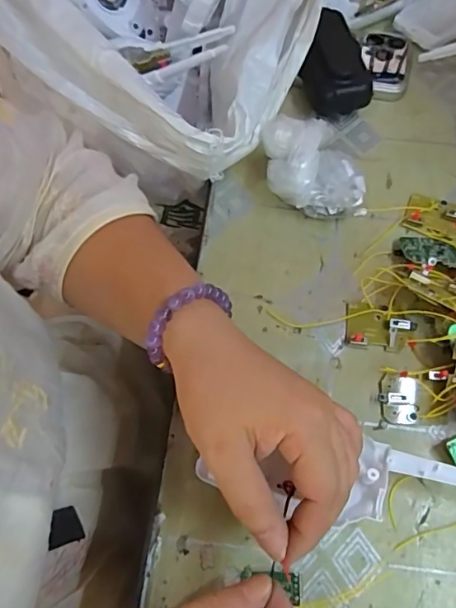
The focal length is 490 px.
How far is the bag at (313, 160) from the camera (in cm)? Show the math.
Opposite edges: (266, 178), (364, 179)
Real span ≈ 7.4 cm
Span in the image = √((364 - 266)² + (179 - 178)²) = 98 px
Depth = focal length × real span / span in the image = 490 × 7.4 / 98 = 37.0 cm
